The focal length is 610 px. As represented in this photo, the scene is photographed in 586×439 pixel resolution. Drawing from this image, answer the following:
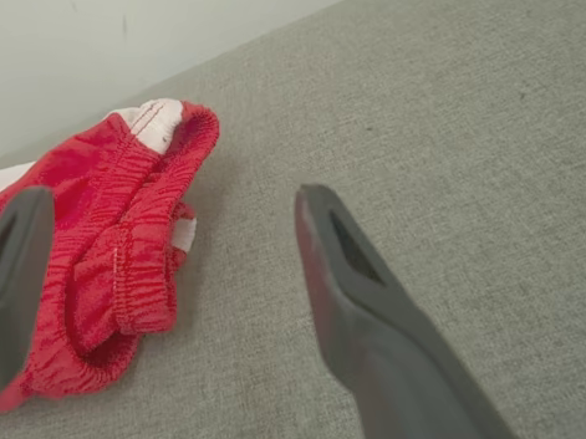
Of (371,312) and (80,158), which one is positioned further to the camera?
(80,158)

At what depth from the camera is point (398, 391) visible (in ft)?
0.256

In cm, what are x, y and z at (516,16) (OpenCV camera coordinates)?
(10.1, -9.2, 28.4)

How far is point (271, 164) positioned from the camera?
26.5 centimetres

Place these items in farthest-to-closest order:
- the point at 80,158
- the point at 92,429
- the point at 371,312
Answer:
the point at 80,158 → the point at 92,429 → the point at 371,312

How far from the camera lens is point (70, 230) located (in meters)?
0.219

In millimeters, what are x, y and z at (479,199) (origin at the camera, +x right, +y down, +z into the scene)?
(61, -7, 216)

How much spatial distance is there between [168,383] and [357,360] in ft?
0.440

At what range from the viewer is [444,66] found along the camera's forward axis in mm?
275

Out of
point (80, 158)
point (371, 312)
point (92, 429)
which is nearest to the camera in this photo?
point (371, 312)

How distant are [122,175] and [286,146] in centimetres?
7.6

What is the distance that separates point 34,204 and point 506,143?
18.1 cm

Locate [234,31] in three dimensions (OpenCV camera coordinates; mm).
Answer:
(-52, -171, 542)

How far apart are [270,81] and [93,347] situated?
17.6 centimetres

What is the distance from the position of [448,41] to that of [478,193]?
0.103m

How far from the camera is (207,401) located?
0.196 m

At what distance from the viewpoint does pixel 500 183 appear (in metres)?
0.218

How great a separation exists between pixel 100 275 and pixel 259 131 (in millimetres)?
119

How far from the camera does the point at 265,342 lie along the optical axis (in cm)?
20.4

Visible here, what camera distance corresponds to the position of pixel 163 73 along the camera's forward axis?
1.830 ft

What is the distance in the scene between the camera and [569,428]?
0.162m

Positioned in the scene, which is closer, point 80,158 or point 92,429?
point 92,429
